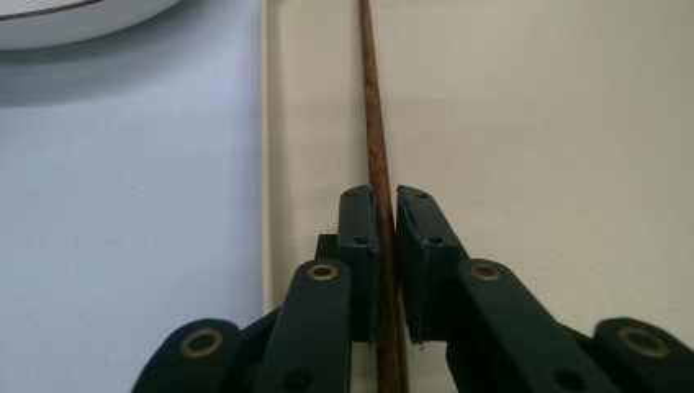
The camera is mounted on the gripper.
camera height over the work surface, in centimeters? ~10.8cm.
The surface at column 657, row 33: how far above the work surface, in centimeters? ~0.0cm.
